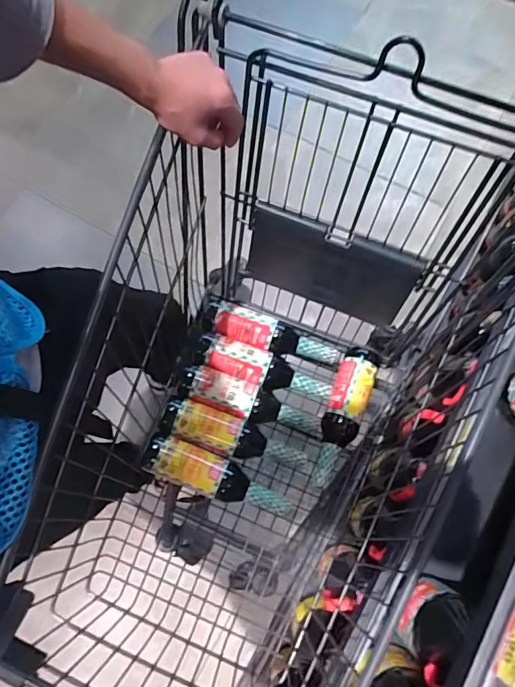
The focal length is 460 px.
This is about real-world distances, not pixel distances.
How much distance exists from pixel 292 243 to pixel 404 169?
20.8cm

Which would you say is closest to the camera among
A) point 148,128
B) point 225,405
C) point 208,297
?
point 225,405

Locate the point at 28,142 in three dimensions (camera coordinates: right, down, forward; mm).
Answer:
(-799, -703, 1593)

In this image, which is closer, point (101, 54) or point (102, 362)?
point (101, 54)

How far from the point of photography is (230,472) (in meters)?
0.752

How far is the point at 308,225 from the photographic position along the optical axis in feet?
2.217

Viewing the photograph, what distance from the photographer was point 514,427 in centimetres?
75.9

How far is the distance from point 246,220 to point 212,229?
136 millimetres

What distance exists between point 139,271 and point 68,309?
95 mm

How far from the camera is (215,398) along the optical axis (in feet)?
2.579

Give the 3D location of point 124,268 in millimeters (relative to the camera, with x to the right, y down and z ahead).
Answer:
(-151, -85, 516)

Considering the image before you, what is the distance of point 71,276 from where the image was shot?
0.634 metres

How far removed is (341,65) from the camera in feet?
1.615

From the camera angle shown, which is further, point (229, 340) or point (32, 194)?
point (32, 194)

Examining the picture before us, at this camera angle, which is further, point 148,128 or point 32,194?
point 32,194

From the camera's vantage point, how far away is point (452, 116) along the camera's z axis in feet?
1.603

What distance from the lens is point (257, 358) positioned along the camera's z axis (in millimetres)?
819

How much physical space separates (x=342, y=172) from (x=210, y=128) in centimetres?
18.2

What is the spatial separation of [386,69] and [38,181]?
4.967ft

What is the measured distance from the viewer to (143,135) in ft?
4.650

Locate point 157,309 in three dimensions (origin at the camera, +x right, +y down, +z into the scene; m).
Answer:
(-0.142, -0.048, 0.647)

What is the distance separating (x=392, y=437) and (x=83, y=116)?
136.8 centimetres

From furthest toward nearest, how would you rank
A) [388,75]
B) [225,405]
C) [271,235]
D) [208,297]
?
[208,297] > [225,405] > [271,235] > [388,75]
